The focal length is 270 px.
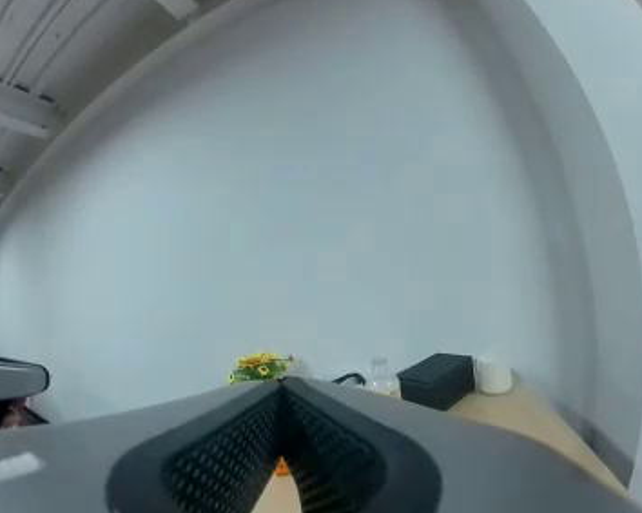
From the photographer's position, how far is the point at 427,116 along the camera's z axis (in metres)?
0.889

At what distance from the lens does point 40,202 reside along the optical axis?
63.13 inches

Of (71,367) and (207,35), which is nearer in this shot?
(207,35)

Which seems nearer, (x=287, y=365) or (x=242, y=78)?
(x=287, y=365)

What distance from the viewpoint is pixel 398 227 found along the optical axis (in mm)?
904

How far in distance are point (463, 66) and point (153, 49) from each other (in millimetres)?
1611

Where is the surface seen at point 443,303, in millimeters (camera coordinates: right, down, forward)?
(395, 152, 853)

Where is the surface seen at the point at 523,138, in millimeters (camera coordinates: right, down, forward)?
(700, -392, 795)

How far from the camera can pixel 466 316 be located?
83.0 centimetres

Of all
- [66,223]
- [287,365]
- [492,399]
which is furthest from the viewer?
[66,223]

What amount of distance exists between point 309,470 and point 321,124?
42.65 inches

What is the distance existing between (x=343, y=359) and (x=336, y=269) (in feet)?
1.046

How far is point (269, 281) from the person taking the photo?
3.363 feet

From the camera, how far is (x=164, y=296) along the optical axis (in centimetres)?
116.7

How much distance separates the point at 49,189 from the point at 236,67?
1.876m

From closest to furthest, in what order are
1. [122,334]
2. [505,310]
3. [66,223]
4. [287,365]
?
[505,310] → [287,365] → [122,334] → [66,223]

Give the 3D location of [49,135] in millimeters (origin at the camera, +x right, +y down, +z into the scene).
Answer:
(-2102, -959, 1427)

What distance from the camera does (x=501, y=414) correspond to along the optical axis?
543mm

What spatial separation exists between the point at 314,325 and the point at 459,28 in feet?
4.268

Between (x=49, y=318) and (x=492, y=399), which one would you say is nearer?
(x=492, y=399)

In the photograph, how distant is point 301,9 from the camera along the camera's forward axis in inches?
40.87

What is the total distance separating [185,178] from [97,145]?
94.2 cm

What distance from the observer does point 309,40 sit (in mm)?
1024
